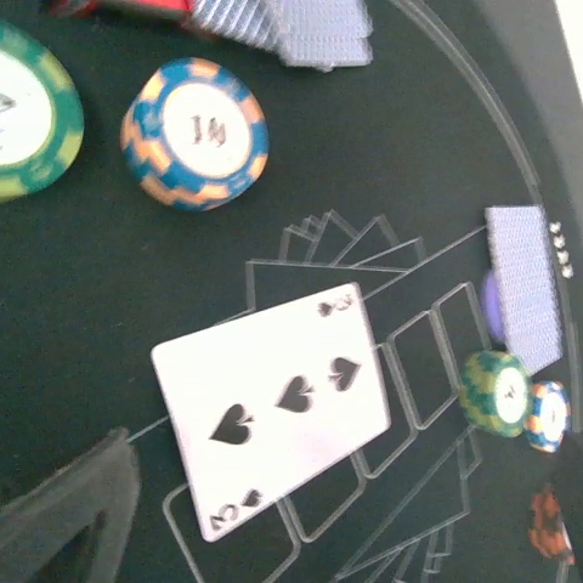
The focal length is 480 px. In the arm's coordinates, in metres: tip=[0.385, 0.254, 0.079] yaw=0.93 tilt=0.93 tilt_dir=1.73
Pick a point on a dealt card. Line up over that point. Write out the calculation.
Dealt card: pixel (272, 391)
Where the gripper would land: (199, 429)
Gap right in the image ~ 0.026 m
Gap up in the image ~ 0.011 m
Image right, in the arm's axes = (cos(yaw), sin(yaw)) = (cos(0.93), sin(0.93)) = (0.598, 0.802)
Image up, in the arm's axes = (-sin(yaw), cos(yaw)) = (-0.802, 0.598)
Move = gap right * image right + gap up * image up = 0.026 * (0.598, 0.802) + 0.011 * (-0.802, 0.598) = (0.007, 0.027) m
New position = tip + move = (0.385, 0.254) + (0.007, 0.027) = (0.392, 0.281) m
Length of the move = sqrt(0.007**2 + 0.027**2) = 0.028 m
Lined up to begin with (within 0.02 m)? 0.028 >= 0.02, so no
